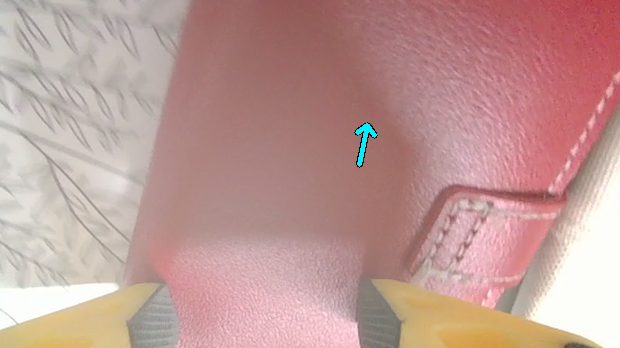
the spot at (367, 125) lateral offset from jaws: 1.8 centimetres right.
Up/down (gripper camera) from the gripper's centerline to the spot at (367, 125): Up.
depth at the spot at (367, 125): 7.9 centimetres.
